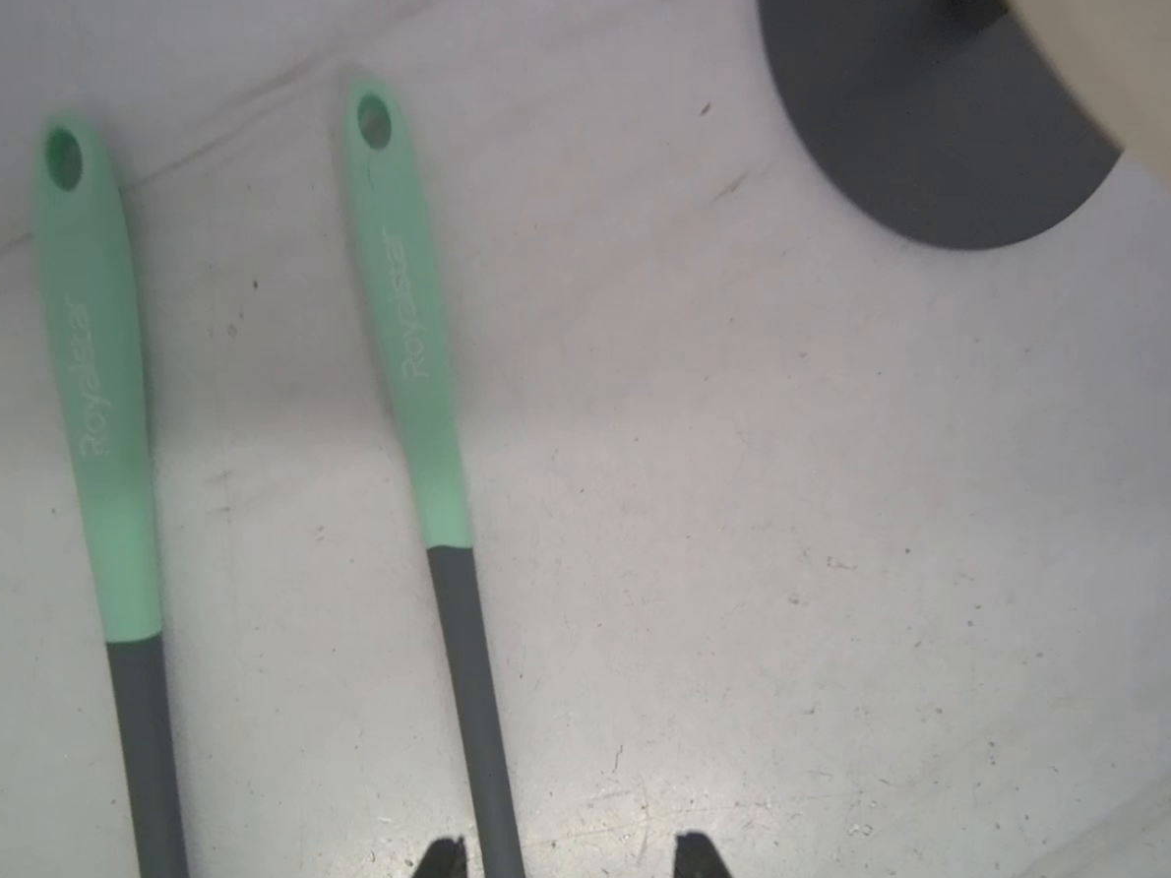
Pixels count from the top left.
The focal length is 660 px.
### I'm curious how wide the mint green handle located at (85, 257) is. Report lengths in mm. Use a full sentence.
The span of the mint green handle located at (85, 257) from edge to edge is 20 millimeters.

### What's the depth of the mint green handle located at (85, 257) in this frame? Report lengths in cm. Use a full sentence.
The mint green handle located at (85, 257) appears at a camera distance of 15.1 centimeters.

